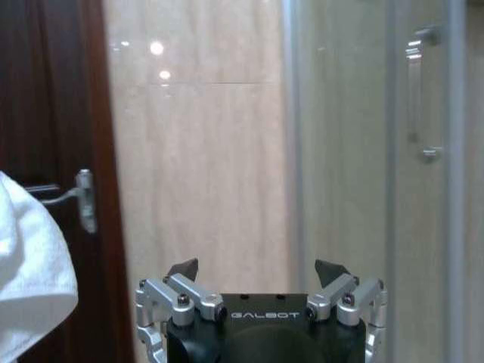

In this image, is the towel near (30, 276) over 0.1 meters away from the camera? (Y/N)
Y
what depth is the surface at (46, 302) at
Around 0.308 meters
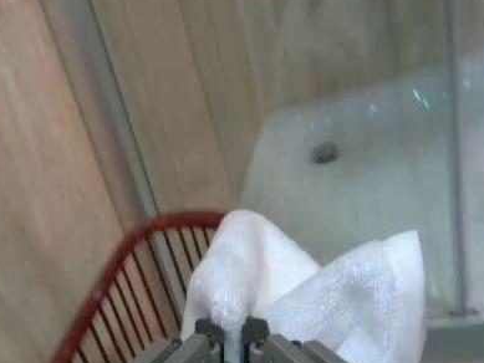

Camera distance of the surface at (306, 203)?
Around 0.463 meters
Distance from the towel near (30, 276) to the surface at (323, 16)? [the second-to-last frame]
Around 0.671 meters
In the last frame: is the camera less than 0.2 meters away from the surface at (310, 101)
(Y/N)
N
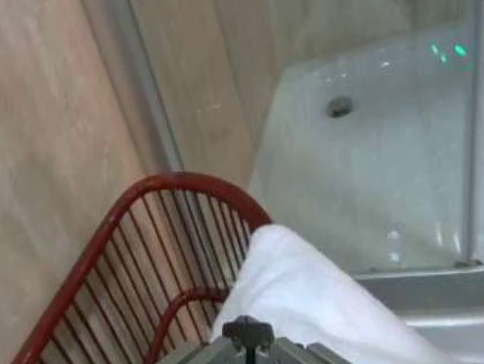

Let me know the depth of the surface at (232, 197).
Around 0.336 meters
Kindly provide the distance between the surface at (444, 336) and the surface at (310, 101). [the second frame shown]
Around 0.252 meters
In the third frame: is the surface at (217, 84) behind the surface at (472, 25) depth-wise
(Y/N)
Y
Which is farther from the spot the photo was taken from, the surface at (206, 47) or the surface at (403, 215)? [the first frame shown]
The surface at (206, 47)
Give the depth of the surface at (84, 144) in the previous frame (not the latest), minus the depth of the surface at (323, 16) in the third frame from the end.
-0.146 meters
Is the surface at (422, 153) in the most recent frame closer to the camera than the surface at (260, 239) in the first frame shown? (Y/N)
Y
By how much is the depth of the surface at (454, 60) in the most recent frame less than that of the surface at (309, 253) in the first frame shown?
0.380 meters
